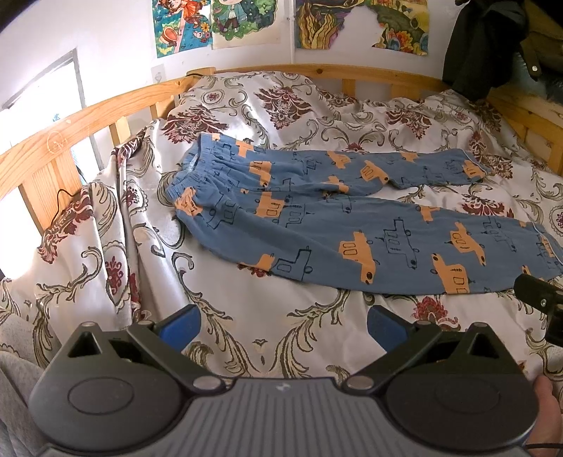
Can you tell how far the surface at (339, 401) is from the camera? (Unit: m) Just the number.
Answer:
0.052
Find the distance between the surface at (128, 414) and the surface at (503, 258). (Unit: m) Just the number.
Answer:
0.425
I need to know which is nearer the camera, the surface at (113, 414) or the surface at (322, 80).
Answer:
surface at (113, 414)
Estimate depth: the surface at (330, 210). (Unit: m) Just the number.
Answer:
0.376
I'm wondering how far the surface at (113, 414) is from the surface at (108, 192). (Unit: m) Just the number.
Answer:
0.323
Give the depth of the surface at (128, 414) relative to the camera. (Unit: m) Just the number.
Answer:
0.041
